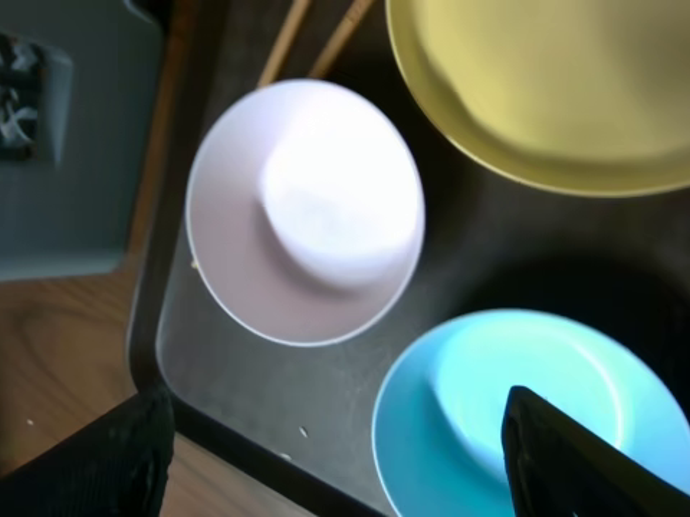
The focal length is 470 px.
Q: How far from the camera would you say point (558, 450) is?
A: 7.3 cm
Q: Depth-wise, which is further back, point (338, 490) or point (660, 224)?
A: point (338, 490)
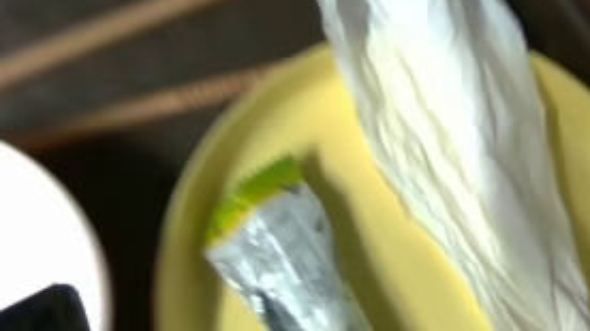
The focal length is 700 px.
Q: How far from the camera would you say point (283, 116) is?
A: 26.3 cm
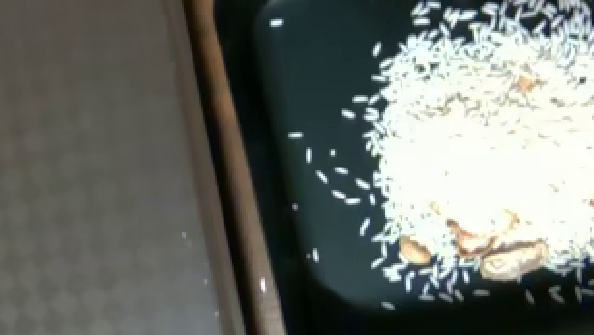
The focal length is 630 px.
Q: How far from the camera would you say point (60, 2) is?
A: 32.1 cm
